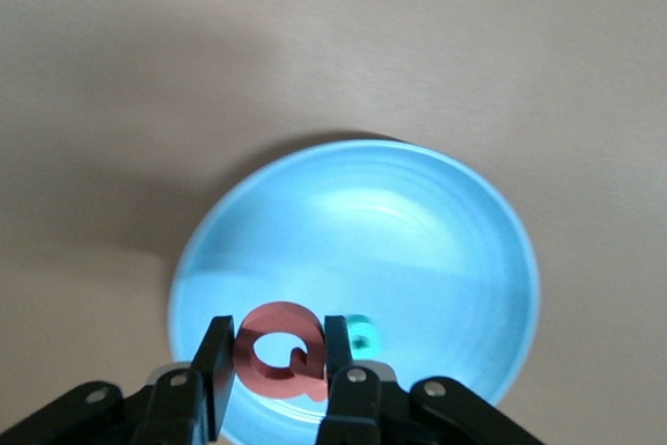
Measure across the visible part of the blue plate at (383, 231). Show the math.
True size ≈ 18.4 cm
Opposite edges: (192, 238), (538, 284)
Apparent size = sqrt((538 - 192)^2 + (284 - 238)^2) = 349 px
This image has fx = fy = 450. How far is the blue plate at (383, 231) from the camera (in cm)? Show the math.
Distance = focal length * true size / apparent size = 450 * 18.4 / 349 = 23.7 cm
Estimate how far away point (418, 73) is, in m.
0.236
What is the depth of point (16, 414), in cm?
25.5
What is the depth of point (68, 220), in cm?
23.4
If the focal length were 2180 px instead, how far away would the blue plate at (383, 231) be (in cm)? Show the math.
Distance = focal length * true size / apparent size = 2180 * 18.4 / 349 = 114.9 cm
